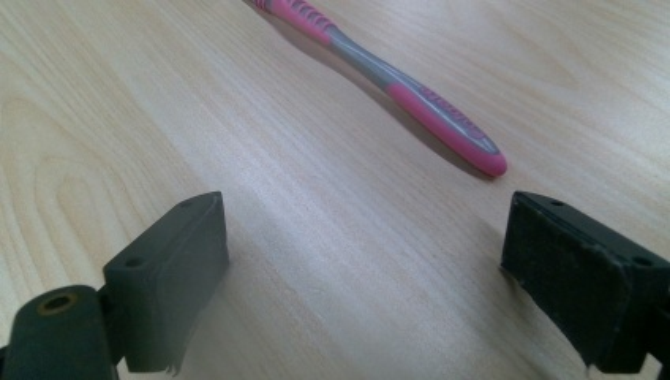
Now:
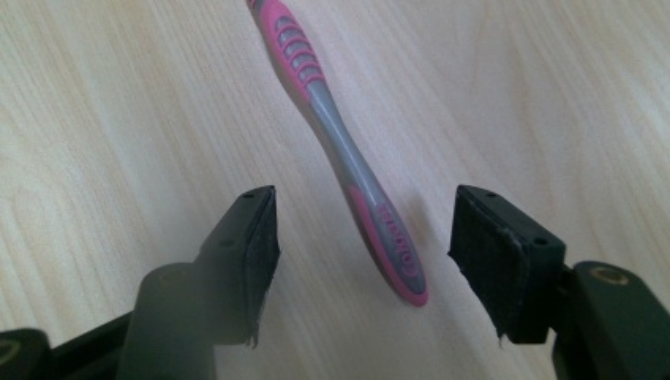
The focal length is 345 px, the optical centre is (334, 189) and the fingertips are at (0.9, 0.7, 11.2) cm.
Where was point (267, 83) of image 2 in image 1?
[288, 52]
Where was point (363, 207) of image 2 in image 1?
[403, 96]
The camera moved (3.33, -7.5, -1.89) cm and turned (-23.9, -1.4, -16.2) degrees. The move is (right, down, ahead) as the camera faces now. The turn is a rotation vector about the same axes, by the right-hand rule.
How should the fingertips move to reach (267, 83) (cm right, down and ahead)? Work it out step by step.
In image 1: (288, 52)
Lens distortion: small
Without the rotation = (288, 52) rotated by (23.9, 1.4, 16.2) degrees = (361, -170)
Shift in y = -170 − 83 = -253 px
Pixels from centre = -170 − 189 = -359 px
Depth = (focal length × move down − pixels from centre × move ahead) ÷ shift = (345 × (-7.5) − (-359) × (-1.89)) ÷ (-253) = (-2587.5 − 678.51) ÷ (-253) = -3266.01 ÷ (-253) = 12.9 cm
Right of the camera = (x − centre x) × depth ÷ focal length = (267 − 334) × 12.9 ÷ 345 = -2.5 cm
Down from the camera = (y − centre y) × depth ÷ focal length = (83 − 189) × 12.9 ÷ 345 = -4.0 cm
From the fingertips = (right, down, depth) − fingertips = (-2.5, -4.0, 12.9) − (0.9, 0.7, 11.2) = (-3.4, -4.7, 1.7) cm
Between the fingers? no
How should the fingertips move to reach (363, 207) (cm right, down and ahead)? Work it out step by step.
In image 1: (403, 96)
Lens distortion: small
Without the rotation = (403, 96) rotated by (23.9, 1.4, 16.2) degrees = (480, -56)
Shift in y = -56 − 207 = -263 px
Pixels from centre = -56 − 189 = -245 px
Depth = (focal length × move down − pixels from centre × move ahead) ÷ shift = (345 × (-7.5) − (-245) × (-1.89)) ÷ (-263) = (-2587.5 − 463.05) ÷ (-263) = -3050.55 ÷ (-263) = 11.6 cm
Right of the camera = (x − centre x) × depth ÷ focal length = (363 − 334) × 11.6 ÷ 345 = 1.0 cm
Down from the camera = (y − centre y) × depth ÷ focal length = (207 − 189) × 11.6 ÷ 345 = 0.6 cm
From the fingertips = (right, down, depth) − fingertips = (1.0, 0.6, 11.6) − (0.9, 0.7, 11.2) = (0.1, -0.1, 0.4) cm
Between the fingers? yes
